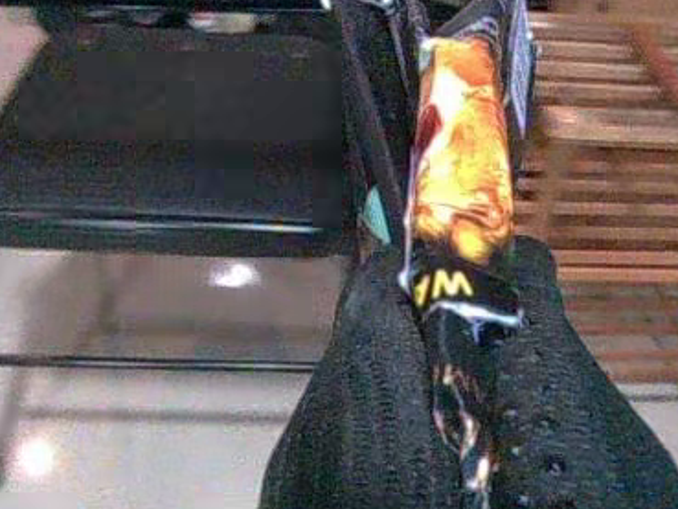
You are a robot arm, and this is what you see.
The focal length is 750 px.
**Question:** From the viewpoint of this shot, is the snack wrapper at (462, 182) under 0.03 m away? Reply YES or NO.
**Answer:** NO

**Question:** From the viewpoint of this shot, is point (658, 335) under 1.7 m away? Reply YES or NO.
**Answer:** YES

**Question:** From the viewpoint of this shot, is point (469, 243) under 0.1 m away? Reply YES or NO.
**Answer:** YES

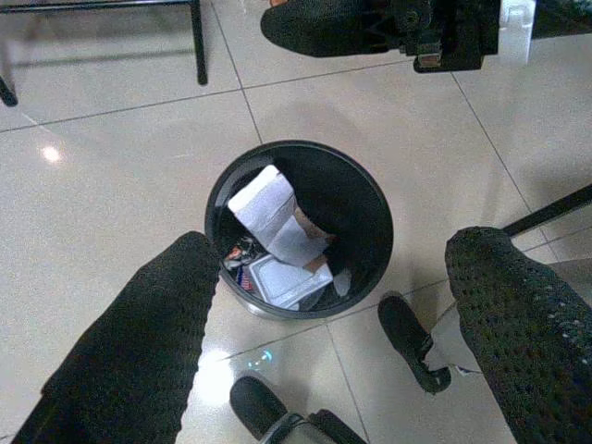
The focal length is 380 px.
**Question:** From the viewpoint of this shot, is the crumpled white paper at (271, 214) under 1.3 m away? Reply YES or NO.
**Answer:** YES

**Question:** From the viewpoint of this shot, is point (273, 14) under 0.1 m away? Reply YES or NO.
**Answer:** NO

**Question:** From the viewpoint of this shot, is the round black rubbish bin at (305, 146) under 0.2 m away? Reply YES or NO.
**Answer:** NO

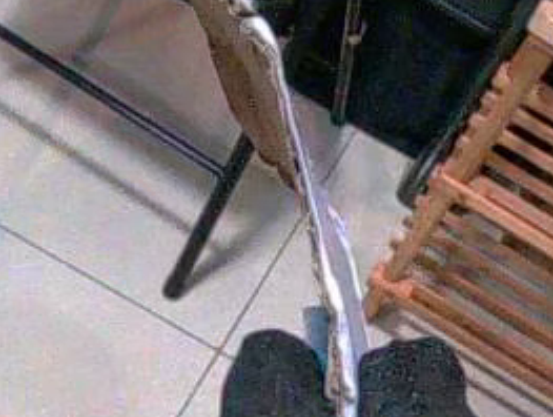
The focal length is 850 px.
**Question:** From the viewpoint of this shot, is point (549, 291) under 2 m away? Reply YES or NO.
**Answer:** YES

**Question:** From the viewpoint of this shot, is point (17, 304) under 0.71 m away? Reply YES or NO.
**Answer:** NO

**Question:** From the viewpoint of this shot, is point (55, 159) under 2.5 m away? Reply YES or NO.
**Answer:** YES

